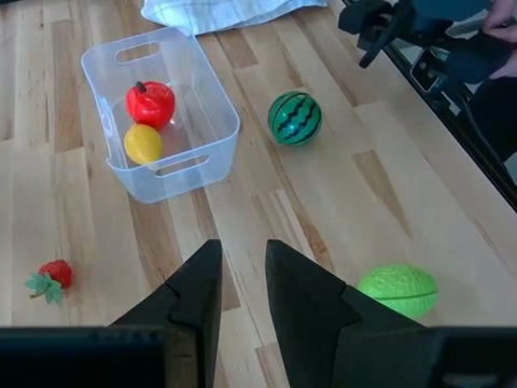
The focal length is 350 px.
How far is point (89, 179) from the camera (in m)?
0.423
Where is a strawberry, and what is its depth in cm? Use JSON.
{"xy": [51, 280], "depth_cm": 33.2}
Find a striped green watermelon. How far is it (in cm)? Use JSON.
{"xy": [295, 118], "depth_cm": 39.5}
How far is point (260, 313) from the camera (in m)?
0.336
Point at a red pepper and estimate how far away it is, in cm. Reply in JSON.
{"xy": [149, 96], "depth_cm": 40.8}
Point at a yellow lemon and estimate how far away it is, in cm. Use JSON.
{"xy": [142, 139], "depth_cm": 39.1}
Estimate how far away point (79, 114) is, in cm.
47.7
